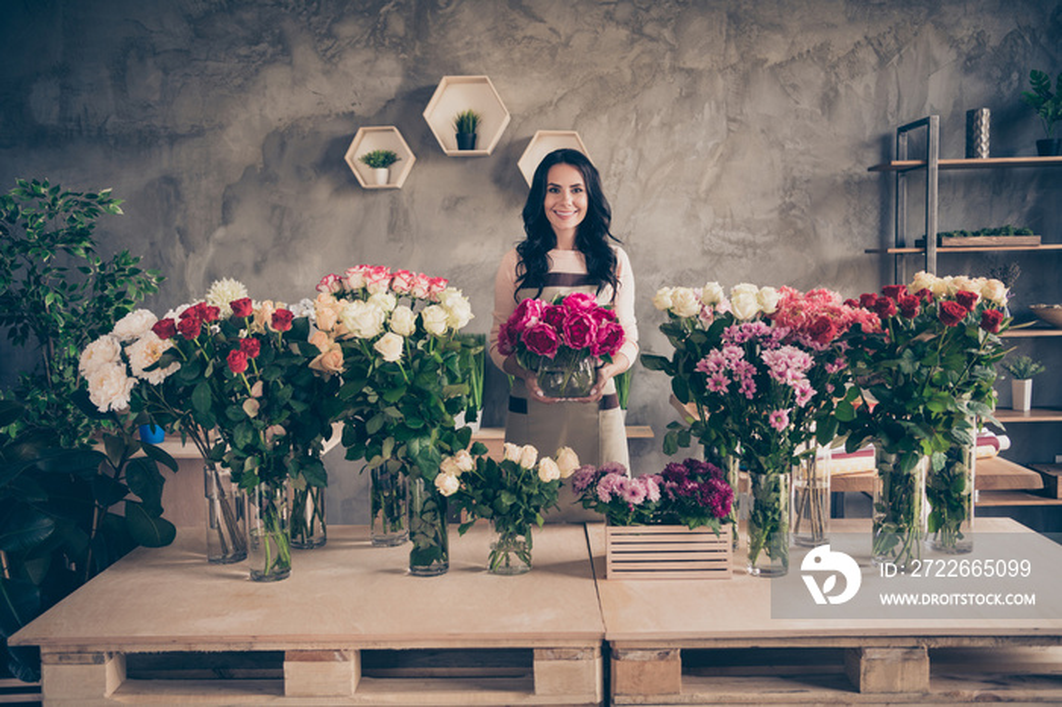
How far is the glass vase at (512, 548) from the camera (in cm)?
154.7
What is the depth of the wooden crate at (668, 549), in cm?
151.5
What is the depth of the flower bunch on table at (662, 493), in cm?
152.1
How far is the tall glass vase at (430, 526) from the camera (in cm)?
154.5
